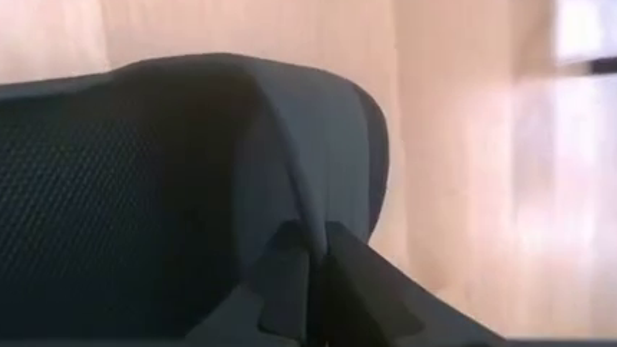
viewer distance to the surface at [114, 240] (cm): 11.9
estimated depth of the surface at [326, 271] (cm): 9.1
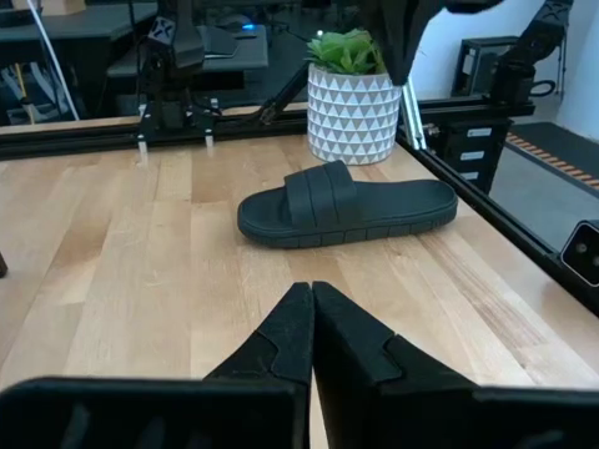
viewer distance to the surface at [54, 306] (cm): 34.4
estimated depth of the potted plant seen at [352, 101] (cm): 56.9
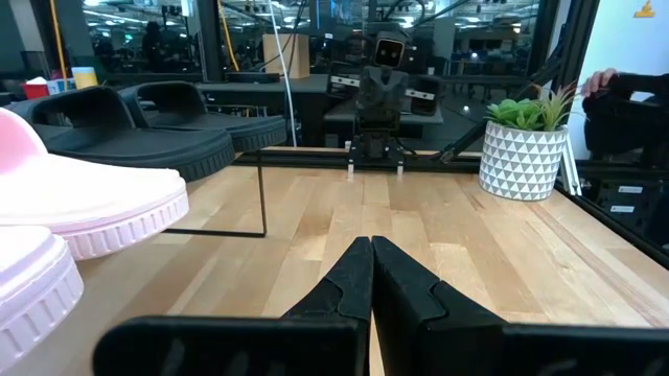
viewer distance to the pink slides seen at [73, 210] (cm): 15.0
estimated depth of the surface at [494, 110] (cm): 65.4
